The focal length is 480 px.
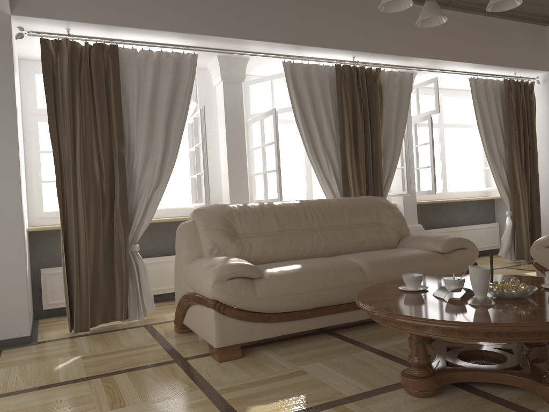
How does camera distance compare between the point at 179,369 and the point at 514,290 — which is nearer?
the point at 514,290

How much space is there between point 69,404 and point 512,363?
80.7 inches

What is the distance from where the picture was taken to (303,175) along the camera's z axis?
5495mm

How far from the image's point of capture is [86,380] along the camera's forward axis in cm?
252

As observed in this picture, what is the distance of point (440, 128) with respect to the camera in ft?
21.0

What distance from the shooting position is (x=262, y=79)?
5.03m

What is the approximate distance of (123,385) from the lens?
241 cm

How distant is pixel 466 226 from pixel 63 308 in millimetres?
4892

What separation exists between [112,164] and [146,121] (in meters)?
0.44

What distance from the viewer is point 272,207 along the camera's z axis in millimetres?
3619

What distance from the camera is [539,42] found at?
5.76 m

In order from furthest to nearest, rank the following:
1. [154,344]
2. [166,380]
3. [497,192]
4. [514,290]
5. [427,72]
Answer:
[497,192], [427,72], [154,344], [166,380], [514,290]

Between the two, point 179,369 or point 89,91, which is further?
point 89,91

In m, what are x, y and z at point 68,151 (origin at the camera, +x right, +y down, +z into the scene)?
(-1.54, -0.41, 3.56)

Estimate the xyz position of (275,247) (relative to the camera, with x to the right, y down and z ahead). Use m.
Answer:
(0.01, 0.30, 3.39)

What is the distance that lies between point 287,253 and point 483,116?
3.51m

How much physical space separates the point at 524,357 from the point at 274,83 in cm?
389

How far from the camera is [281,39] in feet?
13.9

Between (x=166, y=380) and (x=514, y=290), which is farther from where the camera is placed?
(x=166, y=380)

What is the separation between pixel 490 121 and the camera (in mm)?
5580

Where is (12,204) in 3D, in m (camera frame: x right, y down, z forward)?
(-1.81, -0.01, 3.29)

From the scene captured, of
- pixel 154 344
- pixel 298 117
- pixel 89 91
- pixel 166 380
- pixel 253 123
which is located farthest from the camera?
pixel 253 123

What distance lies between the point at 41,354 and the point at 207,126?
2651 millimetres
